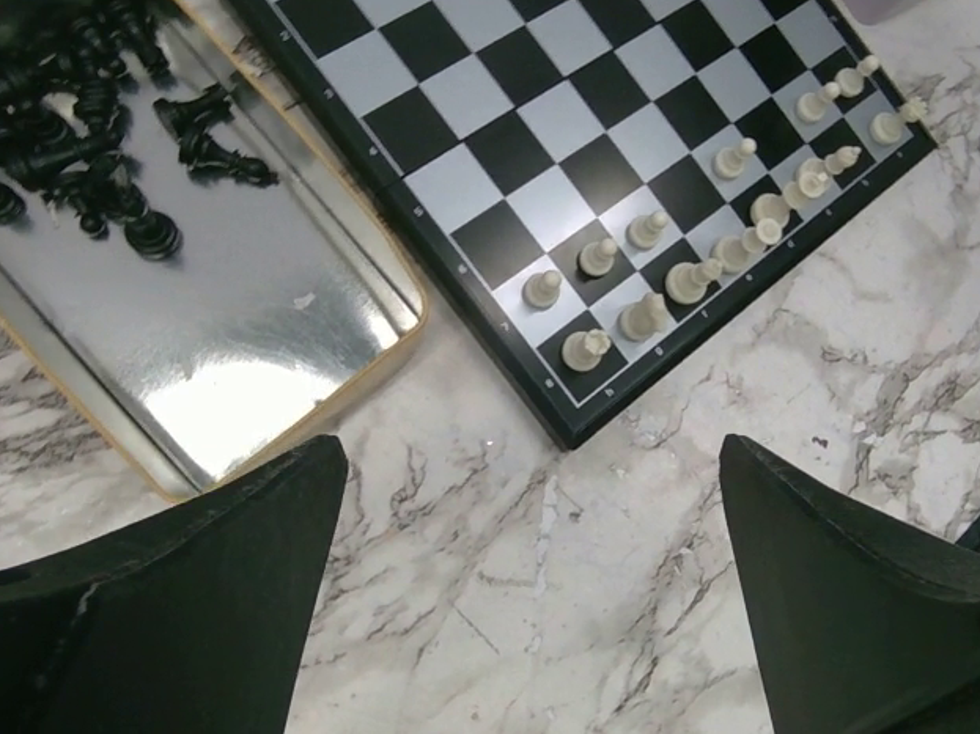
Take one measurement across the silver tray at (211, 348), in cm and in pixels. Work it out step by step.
True span ≈ 14.2 cm
Edge pixels: (27, 350), (310, 138)
Span in pixels = √((310 - 27)² + (350 - 138)²) = 354 px
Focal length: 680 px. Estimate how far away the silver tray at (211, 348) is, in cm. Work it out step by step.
Distance from the camera = focal length · true span / span in pixels = 680 · 14.2 / 354 = 27.3 cm
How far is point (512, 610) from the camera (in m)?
0.30
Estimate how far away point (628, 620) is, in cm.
31.3
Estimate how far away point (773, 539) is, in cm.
11.4
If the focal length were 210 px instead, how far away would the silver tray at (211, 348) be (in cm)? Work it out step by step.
Distance from the camera = focal length · true span / span in pixels = 210 · 14.2 / 354 = 8.4 cm
